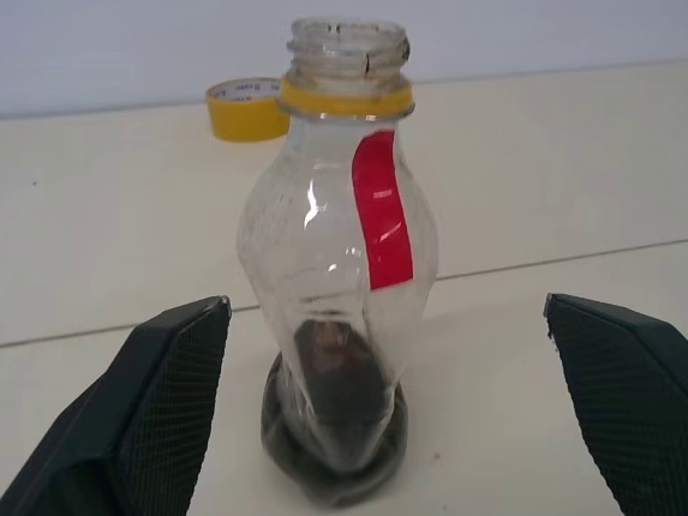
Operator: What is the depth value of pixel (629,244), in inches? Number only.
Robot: 11.7
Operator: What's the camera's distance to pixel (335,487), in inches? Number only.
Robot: 6.2
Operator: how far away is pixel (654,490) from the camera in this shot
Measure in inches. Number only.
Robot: 2.7
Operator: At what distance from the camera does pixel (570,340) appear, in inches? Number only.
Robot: 3.6
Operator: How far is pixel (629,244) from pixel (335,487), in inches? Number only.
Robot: 9.7
